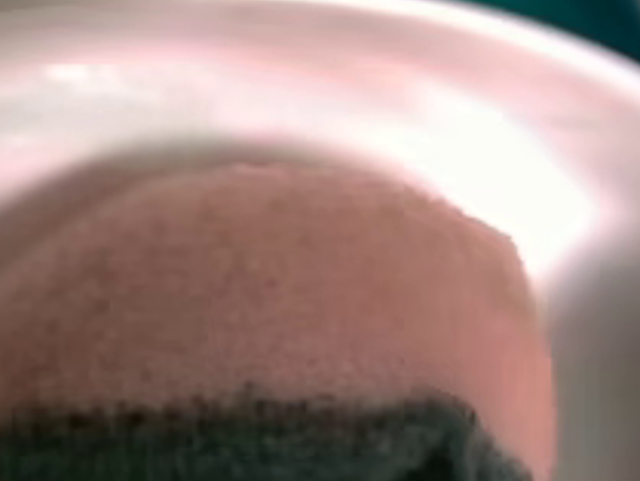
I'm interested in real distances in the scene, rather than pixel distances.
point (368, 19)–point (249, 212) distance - 1.9 centimeters
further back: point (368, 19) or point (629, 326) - point (629, 326)
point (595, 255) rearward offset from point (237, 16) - 3.0 centimeters
